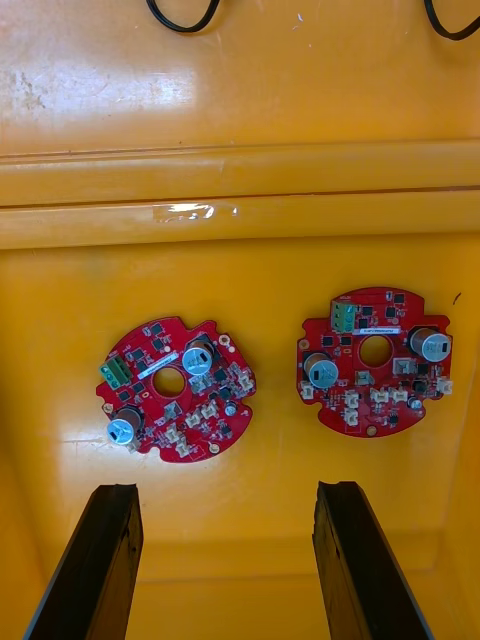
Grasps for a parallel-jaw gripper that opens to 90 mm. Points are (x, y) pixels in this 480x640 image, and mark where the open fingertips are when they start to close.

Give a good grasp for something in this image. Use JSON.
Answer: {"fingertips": [[293, 409], [365, 285]]}

